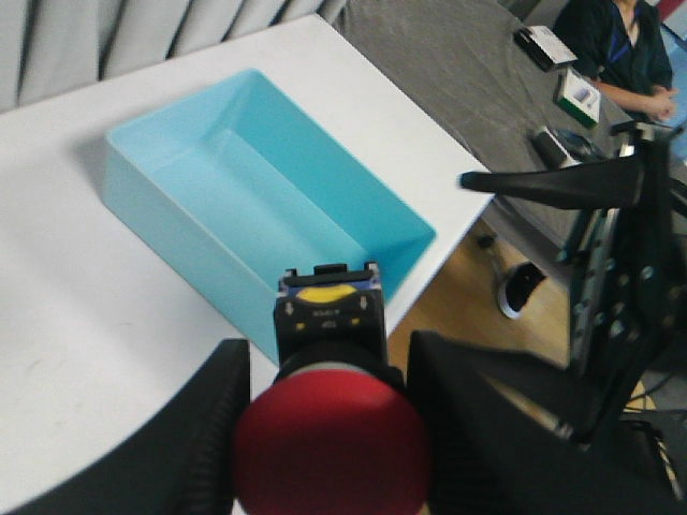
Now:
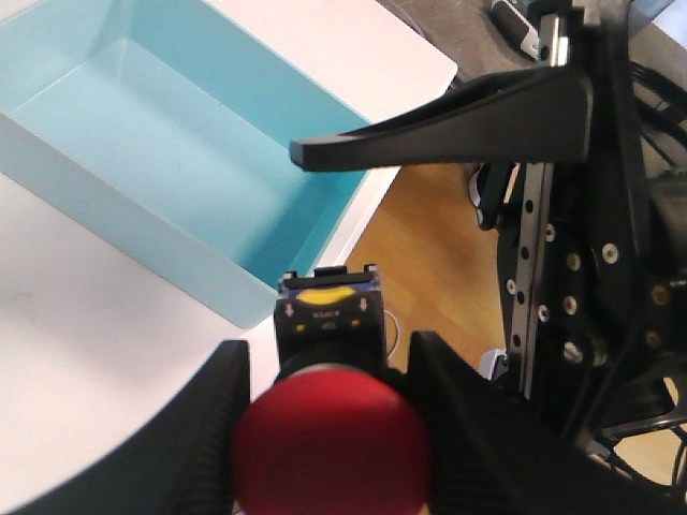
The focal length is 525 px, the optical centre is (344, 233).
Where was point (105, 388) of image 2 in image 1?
hidden
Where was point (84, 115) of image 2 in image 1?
[191, 186]
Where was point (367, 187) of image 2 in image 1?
[412, 275]
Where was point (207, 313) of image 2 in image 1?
[267, 364]
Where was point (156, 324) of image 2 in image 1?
hidden
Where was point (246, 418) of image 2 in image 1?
on the gripper
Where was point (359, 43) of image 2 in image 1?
[416, 153]
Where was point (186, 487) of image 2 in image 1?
on the gripper
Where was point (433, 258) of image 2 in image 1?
hidden
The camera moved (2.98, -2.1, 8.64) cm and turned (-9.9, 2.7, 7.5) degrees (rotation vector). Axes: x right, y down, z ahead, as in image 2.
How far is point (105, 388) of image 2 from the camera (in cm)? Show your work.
In image 1: hidden, so can't triangulate
Depth ≈ 42.4 cm
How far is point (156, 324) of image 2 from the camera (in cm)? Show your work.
In image 1: hidden, so can't triangulate
Depth ≈ 46.5 cm
